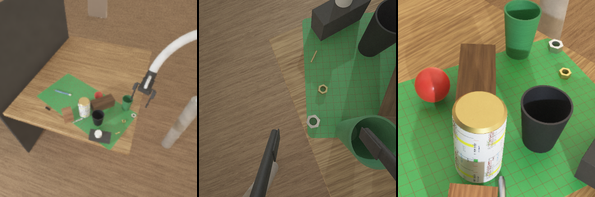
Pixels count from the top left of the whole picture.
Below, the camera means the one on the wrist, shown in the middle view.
distance camera to the nut at (317, 121):
9 inches
depth at the box at (336, 17):
9 inches
camera depth of the cup at (377, 127):
6 inches
